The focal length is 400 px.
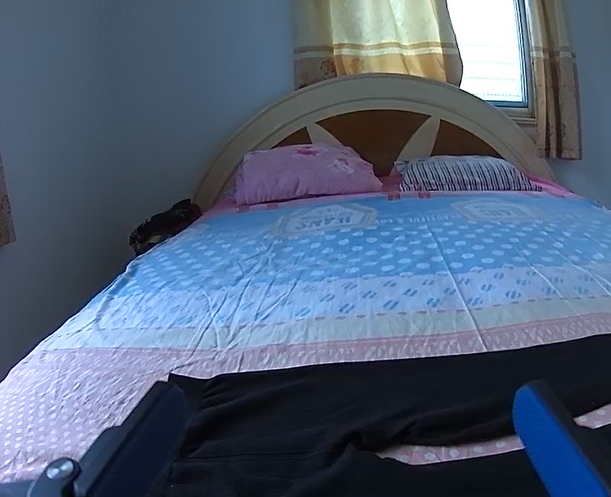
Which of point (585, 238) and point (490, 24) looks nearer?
point (585, 238)

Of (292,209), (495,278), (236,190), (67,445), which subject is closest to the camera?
(67,445)

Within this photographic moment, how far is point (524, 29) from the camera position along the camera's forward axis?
1692 mm

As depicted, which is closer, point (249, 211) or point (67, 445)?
point (67, 445)

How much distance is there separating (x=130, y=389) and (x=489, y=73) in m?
2.186

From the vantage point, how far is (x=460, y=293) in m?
0.613

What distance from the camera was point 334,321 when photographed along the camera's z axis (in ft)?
1.882

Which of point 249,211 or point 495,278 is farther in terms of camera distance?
point 249,211

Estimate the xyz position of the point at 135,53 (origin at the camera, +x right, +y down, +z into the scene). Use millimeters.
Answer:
(-989, -1108, 1894)

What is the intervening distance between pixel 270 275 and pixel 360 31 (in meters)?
1.557

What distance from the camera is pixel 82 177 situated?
1781 millimetres

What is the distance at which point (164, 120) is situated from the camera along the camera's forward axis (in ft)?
6.544

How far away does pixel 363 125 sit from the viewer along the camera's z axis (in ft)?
6.136

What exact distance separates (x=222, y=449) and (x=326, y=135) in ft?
5.734

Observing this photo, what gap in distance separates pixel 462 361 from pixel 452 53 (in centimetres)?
185.9

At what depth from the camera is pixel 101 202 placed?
6.352ft

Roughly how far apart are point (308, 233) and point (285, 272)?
0.312 m

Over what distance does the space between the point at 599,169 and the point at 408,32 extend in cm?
134.1

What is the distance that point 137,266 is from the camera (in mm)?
993

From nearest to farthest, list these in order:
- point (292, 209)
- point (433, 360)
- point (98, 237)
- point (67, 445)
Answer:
point (67, 445) < point (433, 360) < point (292, 209) < point (98, 237)

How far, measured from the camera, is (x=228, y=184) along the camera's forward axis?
2.020 m

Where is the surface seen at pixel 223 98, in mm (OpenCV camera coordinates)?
(-440, -789, 1943)

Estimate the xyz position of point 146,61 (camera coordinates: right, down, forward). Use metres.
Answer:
(-0.908, -1.045, 1.905)
